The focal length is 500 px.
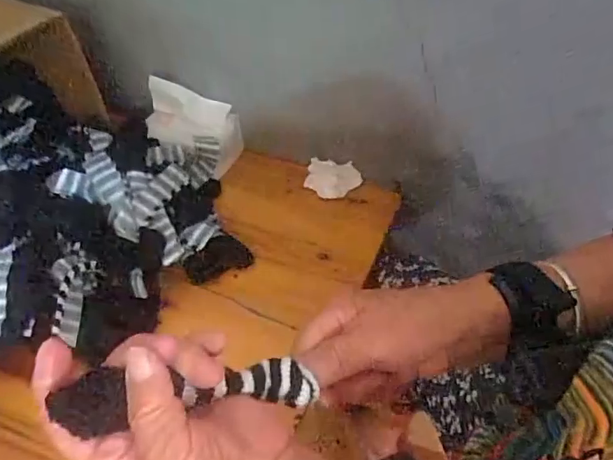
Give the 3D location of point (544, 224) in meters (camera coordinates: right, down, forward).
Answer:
(0.314, -0.008, 0.649)

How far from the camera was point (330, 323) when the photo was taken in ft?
1.04

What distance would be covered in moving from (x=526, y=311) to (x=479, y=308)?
0.03 meters

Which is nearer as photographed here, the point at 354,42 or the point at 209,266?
the point at 354,42

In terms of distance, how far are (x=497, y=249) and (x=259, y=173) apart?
0.37 m

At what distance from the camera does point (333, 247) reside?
67.5cm

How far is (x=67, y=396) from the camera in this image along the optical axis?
0.25 metres

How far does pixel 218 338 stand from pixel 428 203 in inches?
13.25

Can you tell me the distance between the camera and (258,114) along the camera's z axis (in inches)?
29.20

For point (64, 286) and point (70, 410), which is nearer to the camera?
point (70, 410)

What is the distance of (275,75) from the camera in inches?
25.89

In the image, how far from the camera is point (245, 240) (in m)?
0.68

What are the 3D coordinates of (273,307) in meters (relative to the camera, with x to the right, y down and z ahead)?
(-0.040, 0.095, 0.623)

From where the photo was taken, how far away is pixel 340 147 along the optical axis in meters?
0.77

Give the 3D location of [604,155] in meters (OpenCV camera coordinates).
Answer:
(0.354, -0.088, 0.579)

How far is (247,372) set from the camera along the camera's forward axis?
0.945ft

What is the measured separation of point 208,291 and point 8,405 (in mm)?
236

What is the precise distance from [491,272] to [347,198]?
39.6cm

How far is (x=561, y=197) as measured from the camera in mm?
625

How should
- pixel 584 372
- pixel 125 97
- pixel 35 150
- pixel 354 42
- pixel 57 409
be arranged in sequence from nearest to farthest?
pixel 57 409
pixel 584 372
pixel 354 42
pixel 35 150
pixel 125 97

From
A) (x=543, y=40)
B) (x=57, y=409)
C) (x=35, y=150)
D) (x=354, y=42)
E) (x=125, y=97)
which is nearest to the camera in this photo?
(x=57, y=409)

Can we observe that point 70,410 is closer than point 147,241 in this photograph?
Yes

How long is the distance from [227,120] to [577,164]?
476 mm
